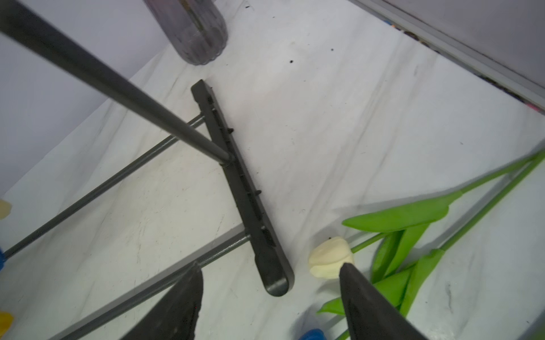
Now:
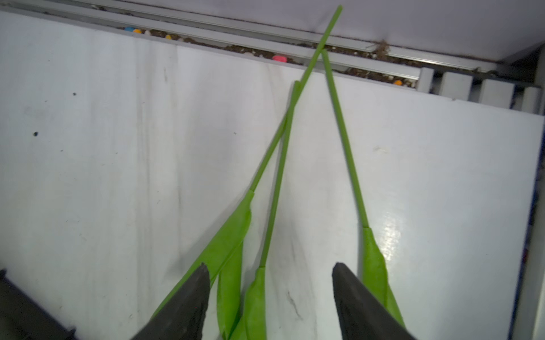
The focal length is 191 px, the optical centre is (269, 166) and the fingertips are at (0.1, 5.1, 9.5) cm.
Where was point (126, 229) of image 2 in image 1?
[327, 155]
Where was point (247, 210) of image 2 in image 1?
[448, 205]
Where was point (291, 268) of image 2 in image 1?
[463, 270]
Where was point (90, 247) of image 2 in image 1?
[295, 151]
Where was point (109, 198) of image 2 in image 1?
[325, 129]
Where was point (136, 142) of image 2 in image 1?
[365, 104]
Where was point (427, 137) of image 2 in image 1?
out of view
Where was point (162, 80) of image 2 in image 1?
[411, 73]
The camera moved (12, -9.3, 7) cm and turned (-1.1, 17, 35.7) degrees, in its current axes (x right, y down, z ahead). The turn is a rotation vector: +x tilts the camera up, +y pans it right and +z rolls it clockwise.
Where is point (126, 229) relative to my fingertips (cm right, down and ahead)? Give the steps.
In image 1: (327, 155)
Lens distortion: small
With the camera's turn undone = (327, 155) rotated by (1.1, -17, -35.7) degrees = (255, 138)
Disparity in x = 255 − 126 = 129 px
Pixels from centre = 255 − 269 = -14 px
Depth = (focal length × move right − pixels from centre × move ahead) / disparity = (191 × 12 − (-14) × 7) / 129 = (2292 − (-98)) / 129 = 2390 / 129 = 18.5 cm
Right of the camera ≈ -13.9 cm
Down from the camera ≈ 5.8 cm
Offset = (right, down, depth) − fingertips = (-13.9, 5.8, 18.5) − (0.1, 5.1, 9.5) = (-14.0, 0.7, 9.0) cm
Between the fingers? no
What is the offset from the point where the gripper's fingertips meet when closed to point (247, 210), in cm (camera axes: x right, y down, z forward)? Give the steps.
In image 1: (448, 205)
Lens distortion: small
With the camera's turn undone = (448, 205) rotated by (1.1, -17, -35.7) degrees = (356, 119)
Disparity in x = 356 − 247 = 109 px
Pixels from centre = 356 − 269 = 87 px
Depth = (focal length × move right − pixels from centre × move ahead) / disparity = (191 × 12 − 87 × 7) / 109 = (2292 − 609) / 109 = 1683 / 109 = 15.4 cm
Right of the camera = (x − centre x) × depth / focal length = (247 − 269) × 15.4 / 191 = -1.8 cm
Down from the camera = (y − centre y) × depth / focal length = (210 − 166) × 15.4 / 191 = 3.5 cm
Offset = (right, down, depth) − fingertips = (-1.8, 3.5, 15.4) − (0.1, 5.1, 9.5) = (-1.9, -1.6, 5.9) cm
Between the fingers? no
